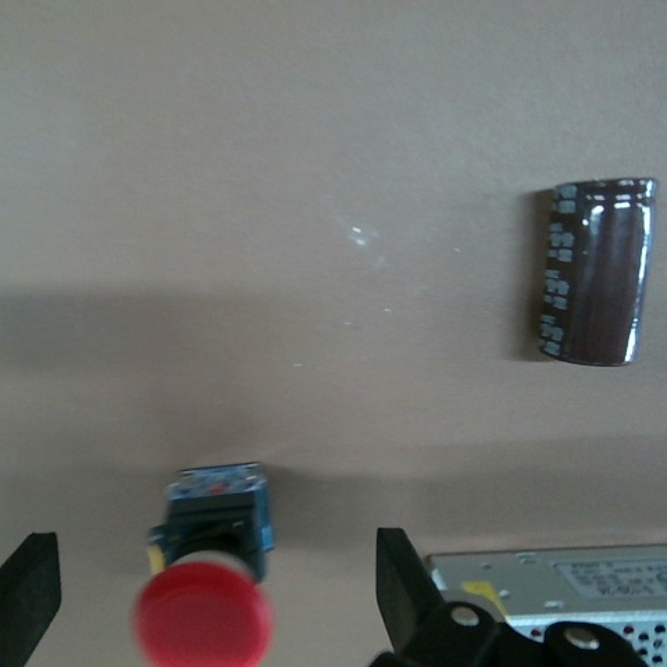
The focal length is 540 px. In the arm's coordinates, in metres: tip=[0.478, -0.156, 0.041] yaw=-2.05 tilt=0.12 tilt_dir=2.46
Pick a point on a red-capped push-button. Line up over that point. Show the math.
Red-capped push-button: at (206, 584)
Going straight down, the gripper lands at: (220, 543)
Error right in the image ≈ -0.002 m
Error up in the image ≈ 0.001 m
Image right, in the arm's axes = (cos(yaw), sin(yaw)) = (cos(-2.05), sin(-2.05)) = (-0.461, -0.887)
Image up, in the arm's axes = (-sin(yaw), cos(yaw)) = (0.887, -0.461)
Move = error right × image right + error up × image up = -0.002 × (-0.461, -0.887) + 0.001 × (0.887, -0.461) = (0.002, 0.001) m
Goal = tip + move = (0.478, -0.156) + (0.002, 0.001) = (0.480, -0.155) m
Length of the move = √(0.002² + 0.001²) = 0.002 m
Already lined up (within 0.02 m)? 0.002 < 0.02, so yes
